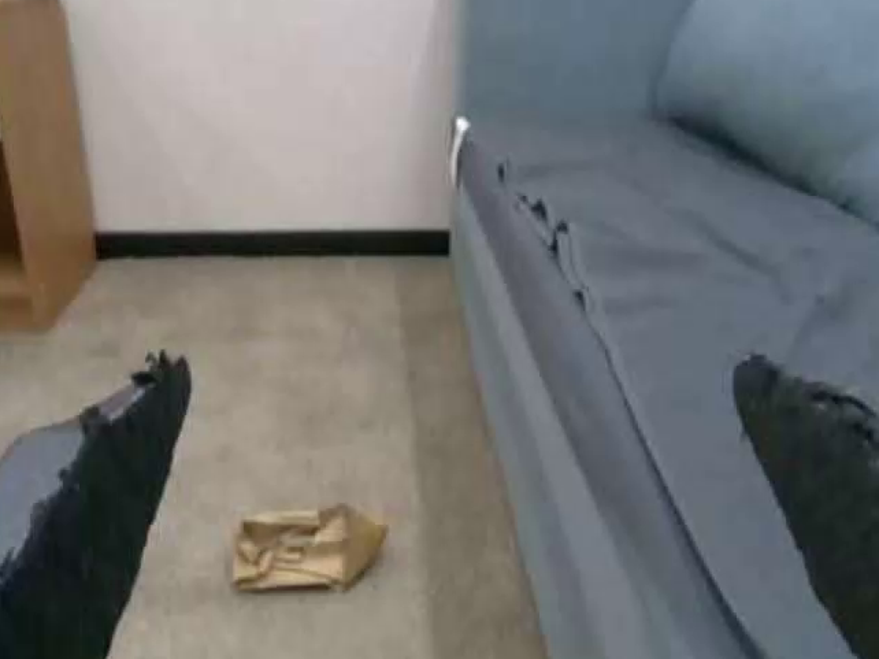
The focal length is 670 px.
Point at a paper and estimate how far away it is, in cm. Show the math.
Position in the image: (306, 547)
Edge pixels: (233, 550), (382, 545)
Apparent size = sqrt((382 - 233)^2 + (550 - 545)^2) = 149 px
Real size ≈ 18.0 cm
Distance from the camera = focal length * real size / apparent size = 670 * 18.0 / 149 = 80.9 cm
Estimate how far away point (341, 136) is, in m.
1.51
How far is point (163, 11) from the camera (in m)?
1.39
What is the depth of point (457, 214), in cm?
123.4
